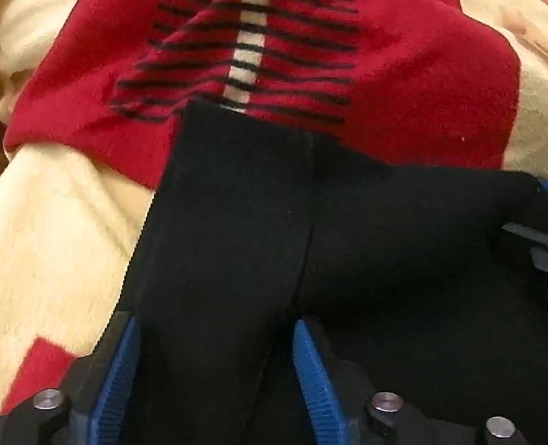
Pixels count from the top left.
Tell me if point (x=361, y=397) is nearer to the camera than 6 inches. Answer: Yep
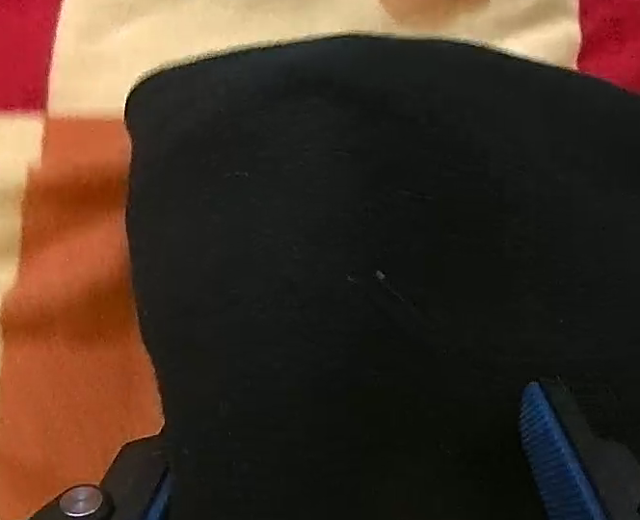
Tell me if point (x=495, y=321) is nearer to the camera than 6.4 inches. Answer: Yep
